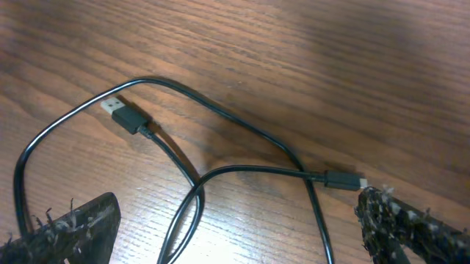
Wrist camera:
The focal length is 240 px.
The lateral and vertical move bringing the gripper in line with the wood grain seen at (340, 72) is 76 millimetres to the right and 39 millimetres up.
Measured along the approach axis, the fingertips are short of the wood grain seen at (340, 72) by 100 millimetres.
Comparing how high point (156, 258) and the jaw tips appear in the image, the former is lower.
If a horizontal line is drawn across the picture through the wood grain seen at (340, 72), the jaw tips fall below it.
